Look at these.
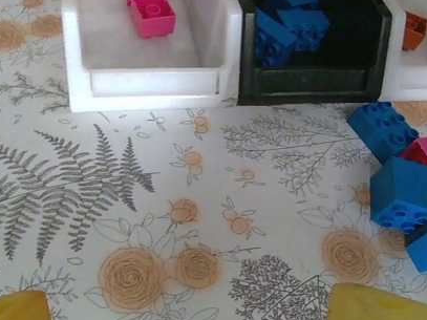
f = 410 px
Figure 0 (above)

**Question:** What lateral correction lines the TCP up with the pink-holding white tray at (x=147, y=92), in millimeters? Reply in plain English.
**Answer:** 26mm left, roughly.

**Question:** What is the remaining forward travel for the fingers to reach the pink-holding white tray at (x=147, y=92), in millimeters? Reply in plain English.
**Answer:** 211mm.

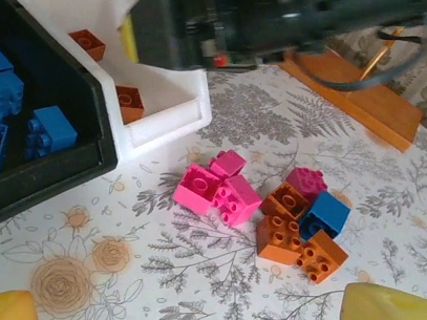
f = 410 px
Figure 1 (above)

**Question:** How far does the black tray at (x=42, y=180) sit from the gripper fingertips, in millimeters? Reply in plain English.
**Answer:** Approximately 206mm.

